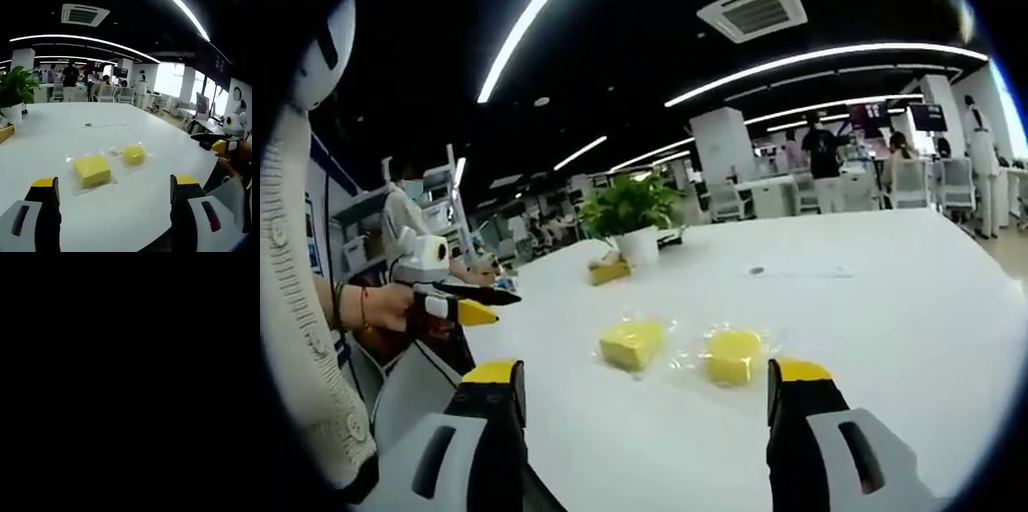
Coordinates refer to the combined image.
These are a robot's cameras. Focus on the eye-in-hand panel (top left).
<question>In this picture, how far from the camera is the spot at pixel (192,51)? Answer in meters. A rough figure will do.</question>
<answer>Around 2.84m.</answer>
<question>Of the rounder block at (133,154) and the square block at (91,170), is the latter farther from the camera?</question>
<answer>no</answer>
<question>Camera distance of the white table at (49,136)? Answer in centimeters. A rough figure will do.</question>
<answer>I'd estimate 41cm.</answer>
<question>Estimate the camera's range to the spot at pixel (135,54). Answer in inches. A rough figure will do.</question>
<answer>I'd estimate 205in.</answer>
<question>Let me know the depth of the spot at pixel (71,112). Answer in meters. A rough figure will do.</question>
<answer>0.74m, roughly.</answer>
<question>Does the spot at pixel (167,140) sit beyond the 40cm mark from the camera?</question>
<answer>yes</answer>
